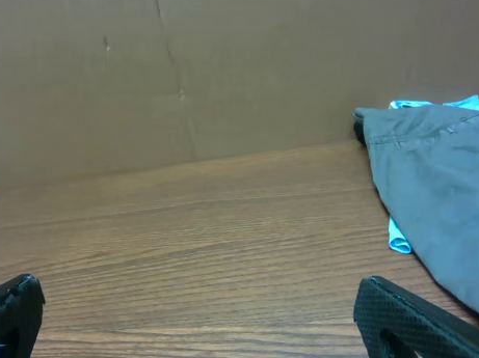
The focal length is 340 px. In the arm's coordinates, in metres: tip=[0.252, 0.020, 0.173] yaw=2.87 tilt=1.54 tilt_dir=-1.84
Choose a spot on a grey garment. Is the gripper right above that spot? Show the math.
Grey garment: at (471, 182)
Going straight down, the gripper lands: below the image
Offset right in the image ≈ 0.255 m
Offset up in the image ≈ 0.233 m
Image right, in the arm's axes = (cos(yaw), sin(yaw)) = (cos(2.87), sin(2.87)) = (-0.963, 0.268)
Image up, in the arm's axes = (-sin(yaw), cos(yaw)) = (-0.268, -0.963)
Move = offset right × image right + offset up × image up = 0.255 × (-0.963, 0.268) + 0.233 × (-0.268, -0.963) = (-0.308, -0.156) m
Goal = tip + move = (0.252, 0.020) + (-0.308, -0.156) = (-0.056, -0.136) m
Distance to move = √((-0.308)² + (-0.156)²) = 0.345 m
Lined up (within 0.02 m)? 0.345 ≥ 0.02, so no
